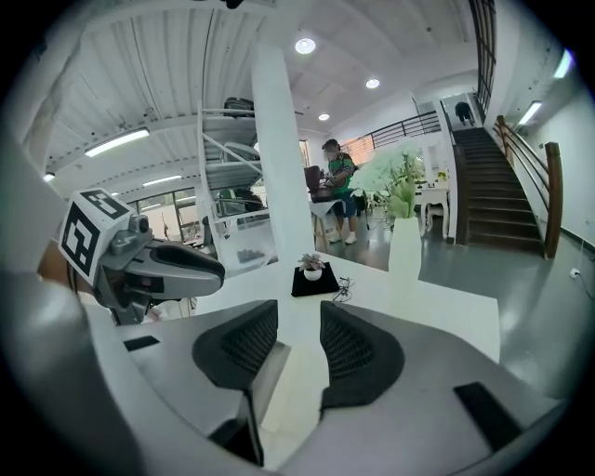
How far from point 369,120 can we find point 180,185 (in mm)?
7810

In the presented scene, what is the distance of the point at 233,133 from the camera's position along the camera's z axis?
3.782 ft

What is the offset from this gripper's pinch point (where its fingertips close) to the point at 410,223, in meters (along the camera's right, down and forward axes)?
(0.231, -0.075, 0.134)

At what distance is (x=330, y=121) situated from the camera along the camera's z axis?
5.25 metres

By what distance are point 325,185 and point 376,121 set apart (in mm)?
5161

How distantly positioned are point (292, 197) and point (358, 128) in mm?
6243

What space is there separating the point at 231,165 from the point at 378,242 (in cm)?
228.2

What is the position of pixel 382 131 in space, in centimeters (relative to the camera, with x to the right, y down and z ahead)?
(315.4, -388.3, 416.5)

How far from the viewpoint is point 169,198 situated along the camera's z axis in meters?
4.27

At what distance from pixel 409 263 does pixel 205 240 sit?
9.579 feet

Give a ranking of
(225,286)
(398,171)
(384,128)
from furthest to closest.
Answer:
(384,128) > (225,286) > (398,171)

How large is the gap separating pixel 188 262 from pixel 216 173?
1.22 m

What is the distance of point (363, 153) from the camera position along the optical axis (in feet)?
16.98

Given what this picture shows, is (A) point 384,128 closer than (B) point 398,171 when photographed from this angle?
No

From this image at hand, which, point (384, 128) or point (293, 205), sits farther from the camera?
point (384, 128)

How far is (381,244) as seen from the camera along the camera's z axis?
6.760 feet

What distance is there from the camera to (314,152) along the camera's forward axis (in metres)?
5.96

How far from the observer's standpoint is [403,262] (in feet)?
0.87

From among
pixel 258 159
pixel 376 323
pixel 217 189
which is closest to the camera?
pixel 376 323

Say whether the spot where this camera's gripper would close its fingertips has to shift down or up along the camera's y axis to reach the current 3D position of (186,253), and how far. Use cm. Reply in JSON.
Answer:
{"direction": "up", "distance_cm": 2.8}

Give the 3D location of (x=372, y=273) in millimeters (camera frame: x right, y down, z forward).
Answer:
(251, 135, 442)

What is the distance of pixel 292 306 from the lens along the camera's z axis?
35.9cm

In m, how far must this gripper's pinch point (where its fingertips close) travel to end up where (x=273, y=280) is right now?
0.44

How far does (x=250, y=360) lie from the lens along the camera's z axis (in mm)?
66

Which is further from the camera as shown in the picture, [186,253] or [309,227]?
[309,227]

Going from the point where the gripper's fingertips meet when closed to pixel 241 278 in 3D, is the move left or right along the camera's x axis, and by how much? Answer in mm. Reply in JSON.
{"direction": "left", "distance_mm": 242}

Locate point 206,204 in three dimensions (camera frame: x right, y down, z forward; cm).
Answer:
(-65.6, -21.6, 89.2)
